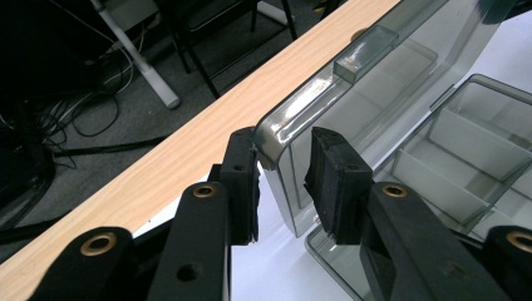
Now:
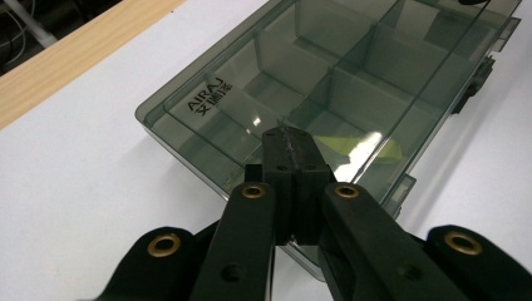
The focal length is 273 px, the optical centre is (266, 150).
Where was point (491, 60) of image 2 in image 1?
out of view
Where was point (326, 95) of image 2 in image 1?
[472, 224]
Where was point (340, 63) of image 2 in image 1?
[494, 200]
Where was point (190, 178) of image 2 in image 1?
[329, 284]
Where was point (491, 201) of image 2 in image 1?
out of view
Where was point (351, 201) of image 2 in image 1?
on the gripper
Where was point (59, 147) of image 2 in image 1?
hidden
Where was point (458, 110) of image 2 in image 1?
out of view
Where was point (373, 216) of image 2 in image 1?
on the gripper
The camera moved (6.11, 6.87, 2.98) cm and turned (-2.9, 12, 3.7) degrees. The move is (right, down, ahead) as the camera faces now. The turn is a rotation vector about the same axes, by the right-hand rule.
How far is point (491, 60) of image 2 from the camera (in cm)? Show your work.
In image 1: out of view, so can't triangulate
Estimated depth: about 16.4 cm
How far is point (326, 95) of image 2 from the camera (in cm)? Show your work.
In image 1: (472, 224)
Lens distortion: small
With the camera's turn undone = (472, 224) rotated by (2.9, -12, -3.7) degrees = (395, 191)
Parallax in y = 191 - 95 = 96 px
Pixels from centre = 191 - 150 = 41 px
Depth = (focal length * move down - pixels from centre * move ahead) / parallax = (273 * 6.87 - 41 * 2.98) / 96 = (1875.51 - 122.18) / 96 = 1753.33 / 96 = 18.3 cm
